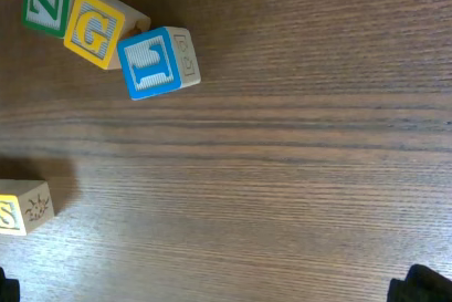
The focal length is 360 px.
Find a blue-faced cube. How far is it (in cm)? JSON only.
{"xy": [156, 53], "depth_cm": 17.6}
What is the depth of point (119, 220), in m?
0.25
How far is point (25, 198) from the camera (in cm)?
24.5
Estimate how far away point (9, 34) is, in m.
0.24
